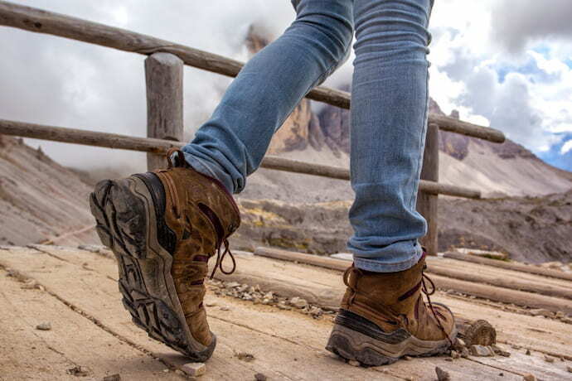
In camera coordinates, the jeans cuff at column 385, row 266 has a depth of 1.4 m.
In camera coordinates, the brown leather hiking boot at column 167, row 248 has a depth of 1.3 m.
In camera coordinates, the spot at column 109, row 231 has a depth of 1.3 m.
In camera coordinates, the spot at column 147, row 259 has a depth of 1.3 m.
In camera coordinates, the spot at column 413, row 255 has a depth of 1.4 m.
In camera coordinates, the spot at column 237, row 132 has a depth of 1.4 m.
